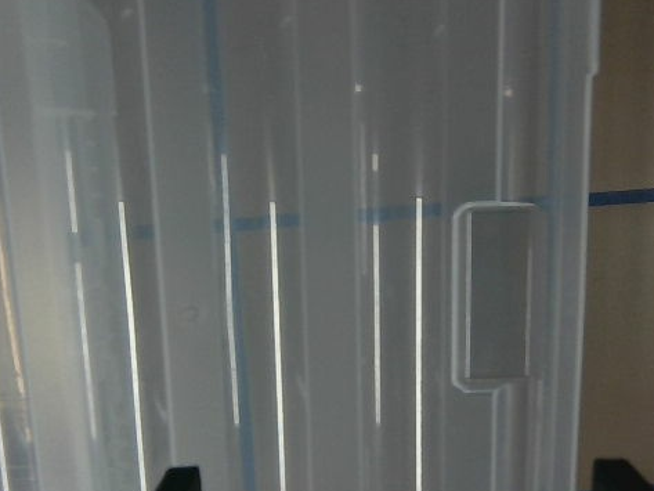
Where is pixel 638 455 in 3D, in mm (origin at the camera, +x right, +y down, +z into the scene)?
(247, 167, 503)

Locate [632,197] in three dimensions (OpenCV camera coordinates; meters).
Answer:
(0.224, -0.035, 0.464)

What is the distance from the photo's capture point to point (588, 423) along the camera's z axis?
0.50m

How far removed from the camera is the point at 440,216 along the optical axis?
46.2 cm

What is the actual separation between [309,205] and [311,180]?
0.02m

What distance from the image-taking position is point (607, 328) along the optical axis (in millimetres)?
482

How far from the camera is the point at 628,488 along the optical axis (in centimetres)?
12.8

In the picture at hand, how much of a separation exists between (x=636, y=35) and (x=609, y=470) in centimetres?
39.6

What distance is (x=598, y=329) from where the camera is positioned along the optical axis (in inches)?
18.98

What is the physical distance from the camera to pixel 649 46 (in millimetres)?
445

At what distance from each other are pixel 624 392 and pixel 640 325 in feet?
0.18

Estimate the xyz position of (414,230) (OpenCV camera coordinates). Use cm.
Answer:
(6.3, -1.1, 46.3)

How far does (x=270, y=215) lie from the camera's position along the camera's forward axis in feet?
1.50

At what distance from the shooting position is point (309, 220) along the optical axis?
46.0cm

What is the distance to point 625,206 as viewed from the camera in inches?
18.33
